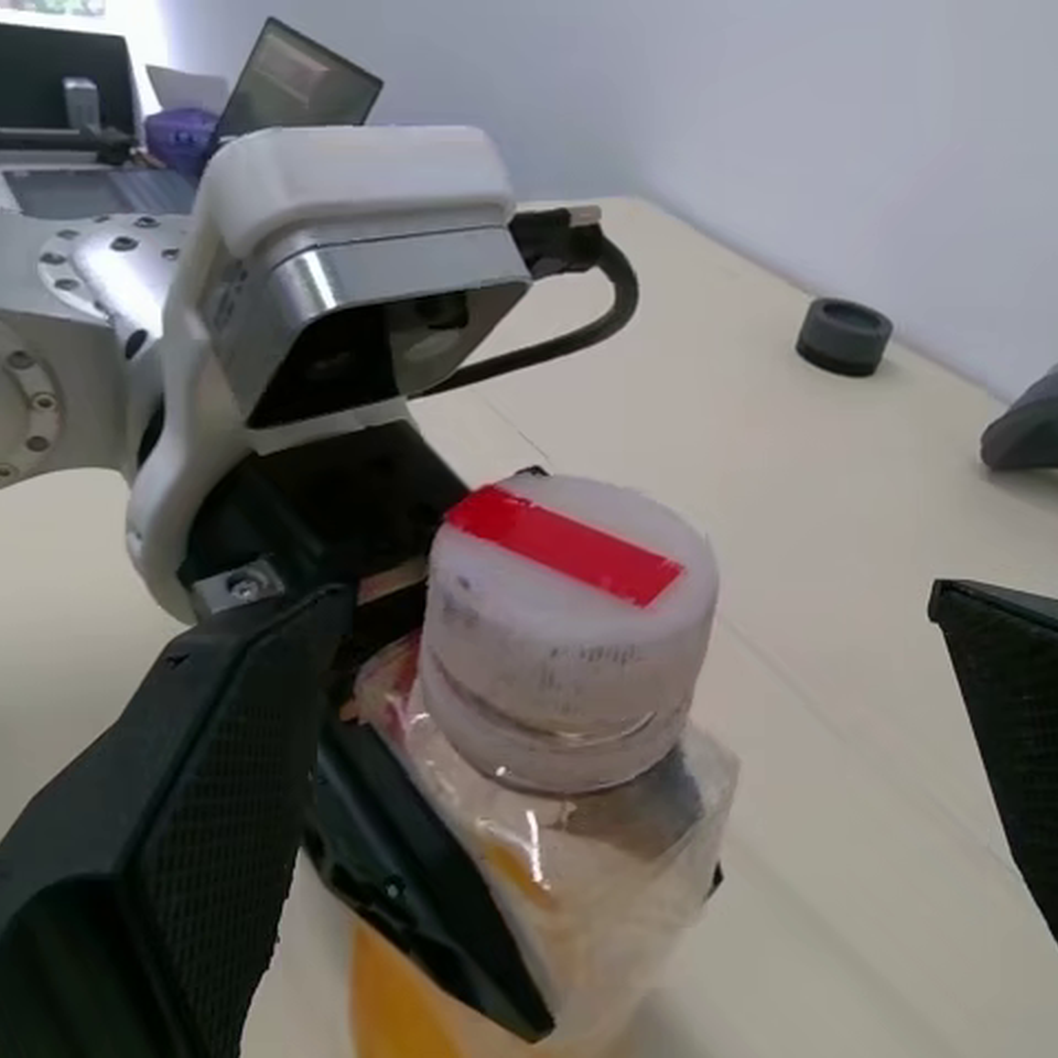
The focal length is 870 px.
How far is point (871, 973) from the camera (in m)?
0.26
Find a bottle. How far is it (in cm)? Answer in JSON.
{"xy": [536, 706], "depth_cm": 10.7}
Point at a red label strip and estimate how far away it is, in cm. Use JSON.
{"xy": [492, 516], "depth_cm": 11.9}
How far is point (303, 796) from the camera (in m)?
0.09
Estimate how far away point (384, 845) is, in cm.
12.0
